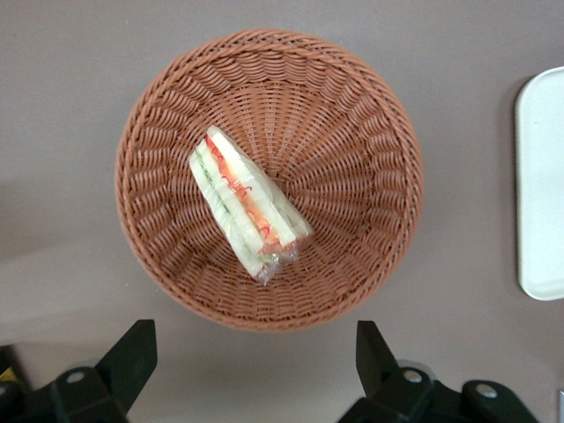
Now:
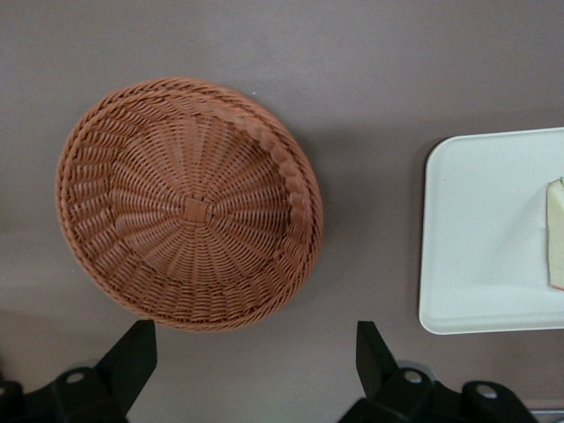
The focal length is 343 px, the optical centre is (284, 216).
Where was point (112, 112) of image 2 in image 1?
[178, 81]
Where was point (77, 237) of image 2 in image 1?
[141, 235]
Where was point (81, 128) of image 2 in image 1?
[145, 102]
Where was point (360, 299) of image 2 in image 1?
[453, 272]
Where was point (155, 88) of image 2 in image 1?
[227, 46]
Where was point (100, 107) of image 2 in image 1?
[166, 76]
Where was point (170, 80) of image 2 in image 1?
[244, 34]
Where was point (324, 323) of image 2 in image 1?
[415, 307]
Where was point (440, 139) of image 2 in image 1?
[528, 77]
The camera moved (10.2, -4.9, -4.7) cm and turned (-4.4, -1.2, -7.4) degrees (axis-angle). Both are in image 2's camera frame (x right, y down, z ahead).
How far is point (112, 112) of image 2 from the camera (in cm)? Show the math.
Same point in image 1: (178, 81)
Lens distortion: small
Without the rotation = (178, 81) rotated by (4.4, 1.2, 7.4) degrees = (203, 38)
Parallax in x = 203 − 112 = 91 px
Pixels from centre = 203 − 284 = -81 px
Depth = (focal length × move right − pixels from centre × move ahead) / parallax = (343 × 10.2 − (-81) × (-4.7)) / 91 = (3498.6 − 380.7) / 91 = 3117.9 / 91 = 34.3 cm
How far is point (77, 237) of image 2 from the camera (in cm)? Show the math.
Same point in image 1: (141, 235)
Lens distortion: small
Without the rotation = (141, 235) rotated by (4.4, 1.2, 7.4) degrees = (150, 191)
Parallax in x = 150 − 77 = 73 px
Pixels from centre = 150 − 284 = -134 px
Depth = (focal length × move right − pixels from centre × move ahead) / parallax = (343 × 10.2 − (-134) × (-4.7)) / 73 = (3498.6 − 629.8) / 73 = 2868.8 / 73 = 39.3 cm
